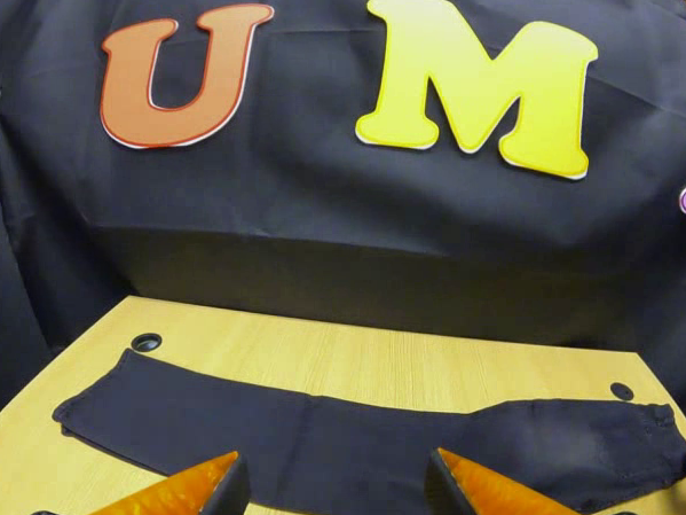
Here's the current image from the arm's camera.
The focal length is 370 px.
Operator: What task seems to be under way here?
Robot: The gripper seems to be folding a pair of trousers.
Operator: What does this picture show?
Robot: It shows dark trousers laid out on a wooden table in front of a gripper, with big colourful letters on a black backdrop behind.
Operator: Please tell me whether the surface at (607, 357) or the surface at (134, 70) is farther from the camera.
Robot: the surface at (607, 357)
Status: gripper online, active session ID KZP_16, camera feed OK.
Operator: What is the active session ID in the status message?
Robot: KZP_16
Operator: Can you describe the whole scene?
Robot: A pair of dark trousers lies folded lengthwise across a light wooden table, with two orange-tipped gripper fingers reaching in from the bottom edge. Behind the table hangs a black cloth backdrop with a large orange letter U and a yellow letter M on it. The table top has two round dark fittings near its back corners.
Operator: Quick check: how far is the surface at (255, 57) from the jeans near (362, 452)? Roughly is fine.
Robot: 62cm
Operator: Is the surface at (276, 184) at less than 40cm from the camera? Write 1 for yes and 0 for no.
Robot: 0
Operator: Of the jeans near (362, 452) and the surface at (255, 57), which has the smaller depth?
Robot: the jeans near (362, 452)
